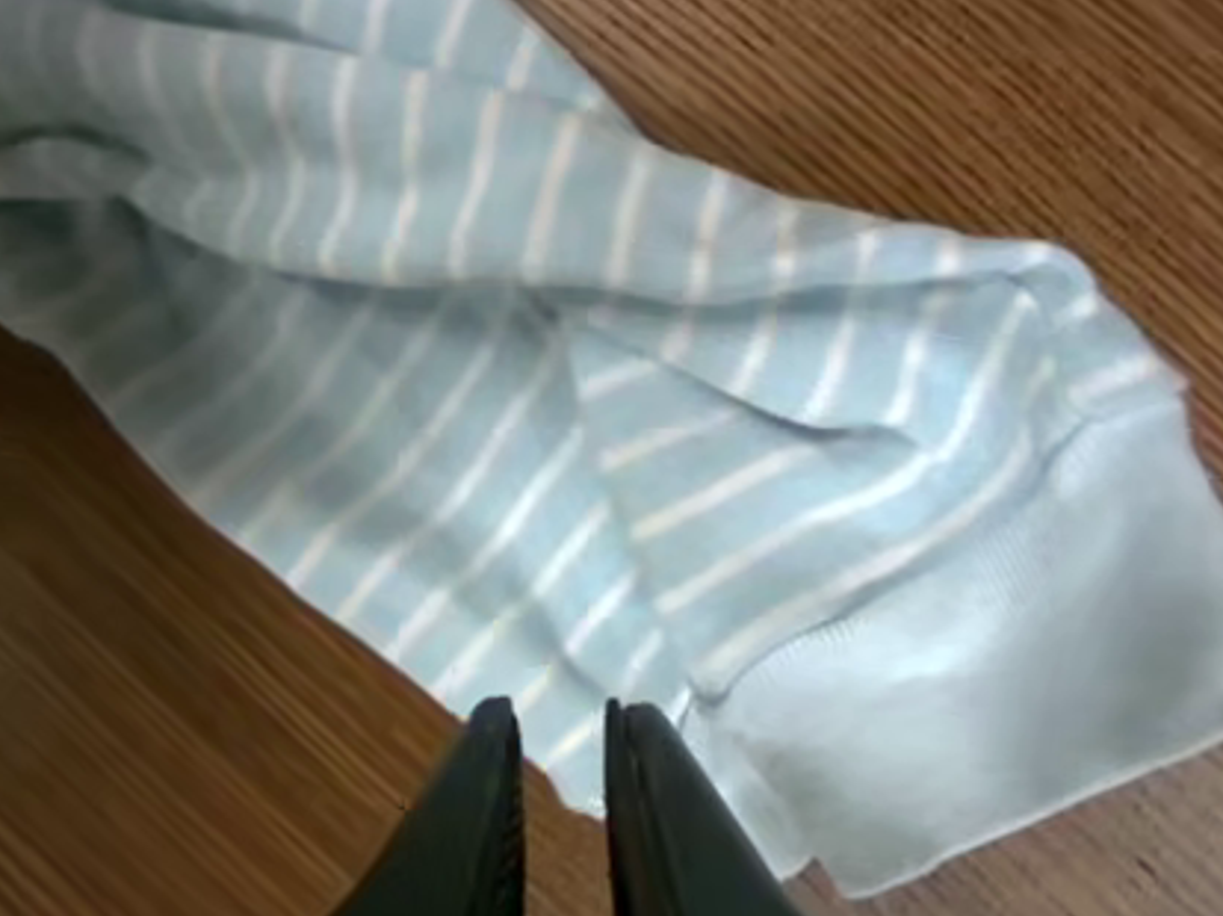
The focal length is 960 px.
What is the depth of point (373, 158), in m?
0.14
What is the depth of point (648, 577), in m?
0.14
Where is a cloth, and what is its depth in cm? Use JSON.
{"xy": [683, 441], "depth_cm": 13.5}
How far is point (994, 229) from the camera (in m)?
0.14
